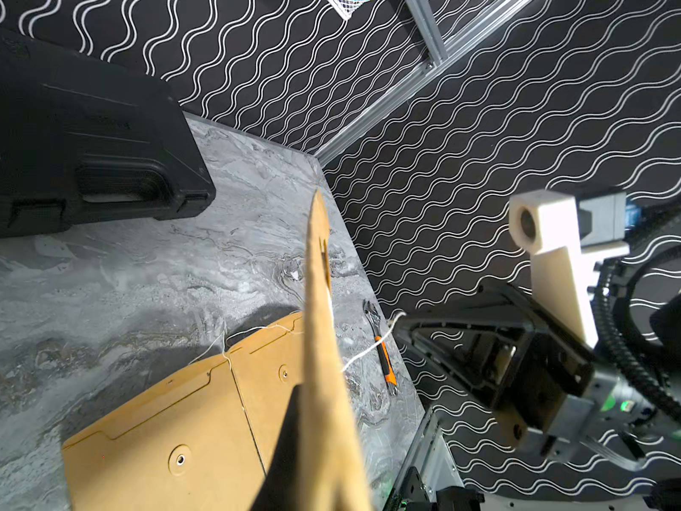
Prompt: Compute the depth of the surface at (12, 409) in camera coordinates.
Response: 20.8 cm

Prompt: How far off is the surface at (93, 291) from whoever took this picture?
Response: 27.6 cm

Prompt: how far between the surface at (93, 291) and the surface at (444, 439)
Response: 82.2 cm

